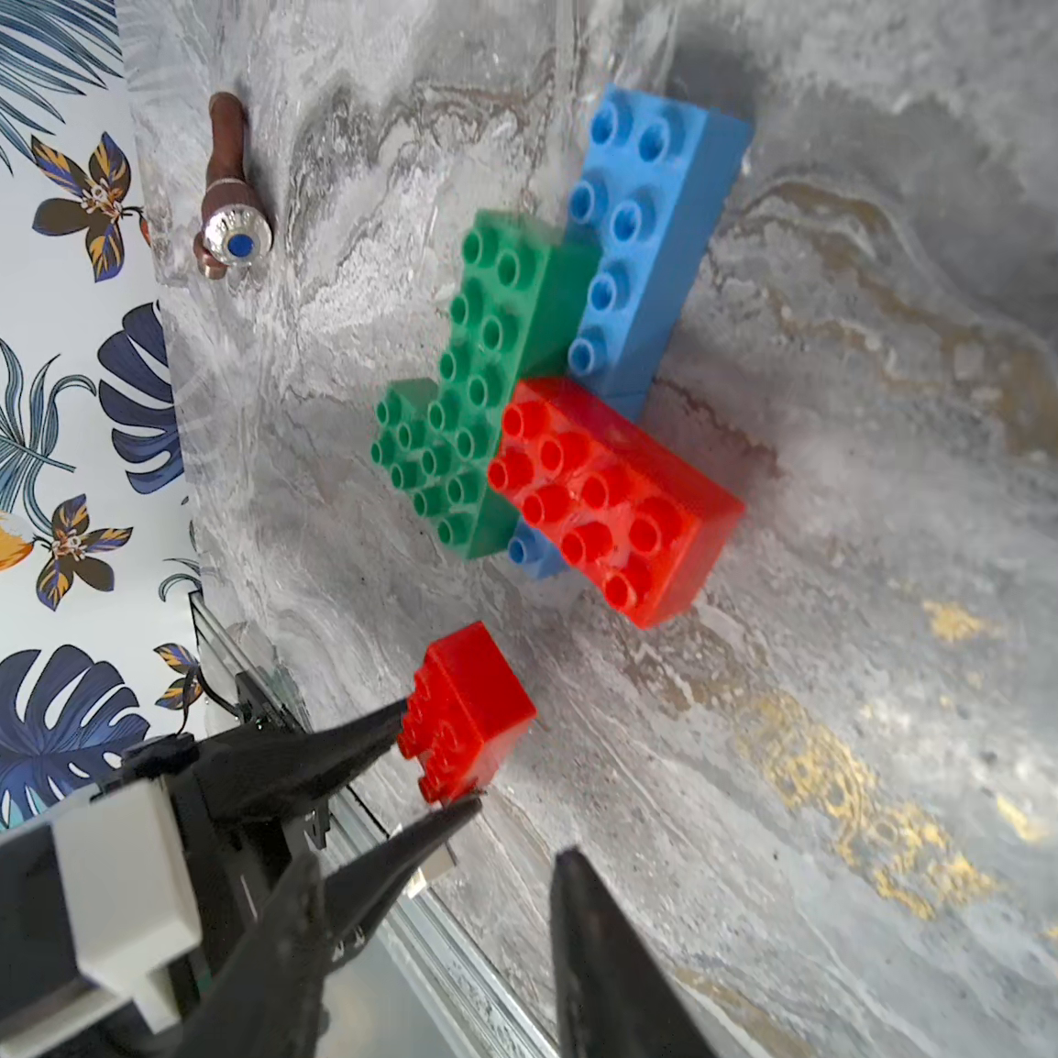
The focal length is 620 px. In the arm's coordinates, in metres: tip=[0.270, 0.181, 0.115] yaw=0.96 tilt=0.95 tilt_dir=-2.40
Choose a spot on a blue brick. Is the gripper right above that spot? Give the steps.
Blue brick: pixel (667, 150)
Spot straight below the gripper: (797, 674)
Gap right in the picture ≈ -0.034 m
Gap up in the picture ≈ 0.114 m
Picture right, in the arm's axes = (cos(yaw), sin(yaw)) = (cos(0.96), sin(0.96)) = (0.574, 0.819)
Picture up, in the arm's axes = (-sin(yaw), cos(yaw)) = (-0.819, 0.574)
Move = gap right · picture right + gap up · picture up = -0.034 · (0.574, 0.819) + 0.114 · (-0.819, 0.574) = (-0.113, 0.038) m
Goal = tip + move = (0.270, 0.181) + (-0.113, 0.038) = (0.157, 0.219) m
Length of the move = √((-0.113)² + 0.038²) = 0.119 m
Lined up (within 0.02 m)? 0.119 ≥ 0.02, so no
